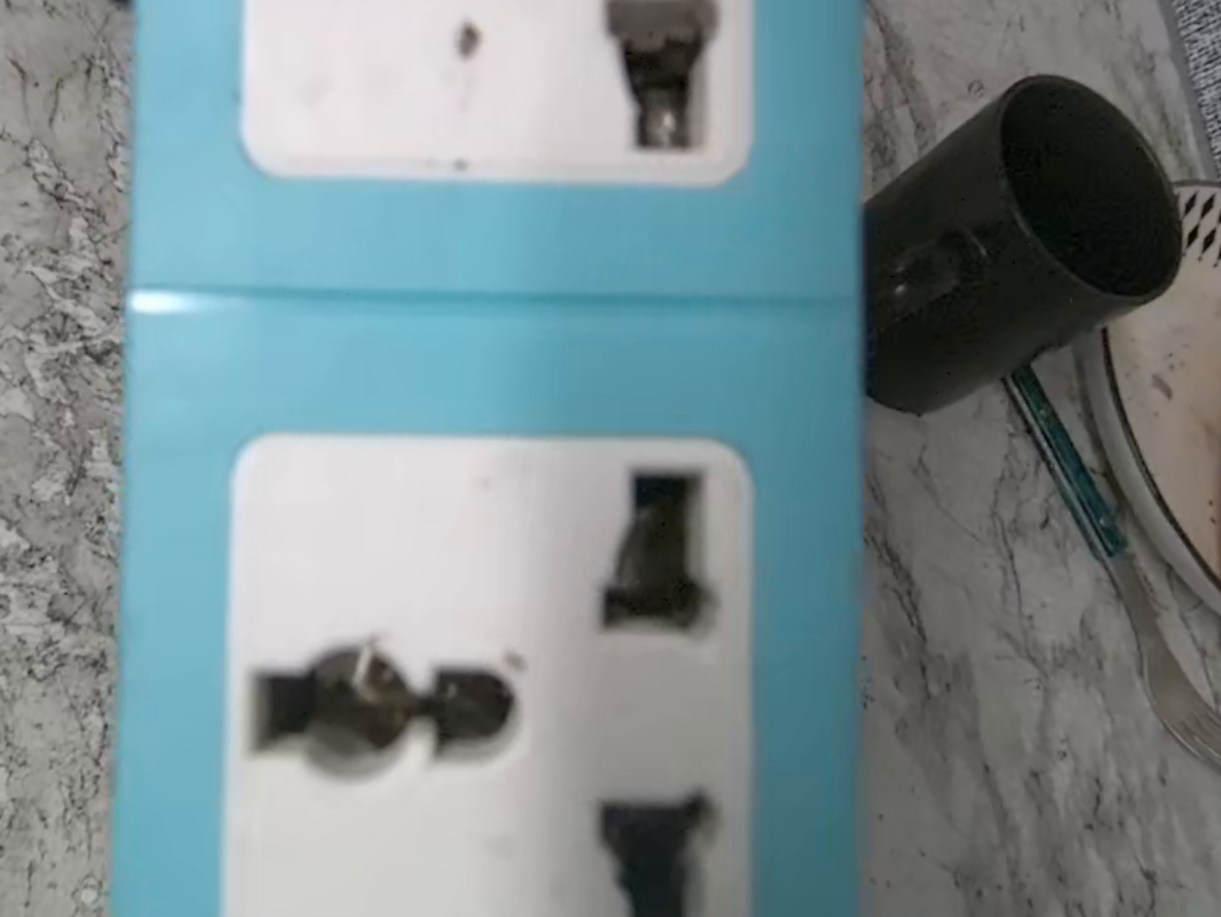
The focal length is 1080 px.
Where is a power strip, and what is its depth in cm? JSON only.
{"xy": [479, 342], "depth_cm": 6.9}
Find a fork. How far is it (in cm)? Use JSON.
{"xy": [1199, 719], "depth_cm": 44.1}
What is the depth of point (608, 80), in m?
0.071
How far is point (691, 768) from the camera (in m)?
0.067
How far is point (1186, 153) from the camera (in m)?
0.590
